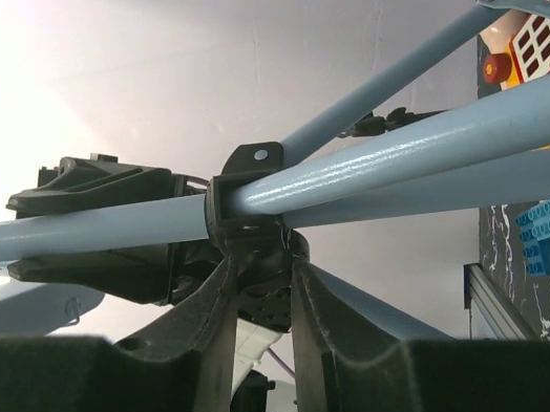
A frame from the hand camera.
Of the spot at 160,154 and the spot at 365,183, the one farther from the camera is the spot at 160,154.
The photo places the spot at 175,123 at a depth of 726 millimeters.
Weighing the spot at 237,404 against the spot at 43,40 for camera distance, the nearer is the spot at 237,404.
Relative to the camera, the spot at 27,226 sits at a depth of 180 millimeters.
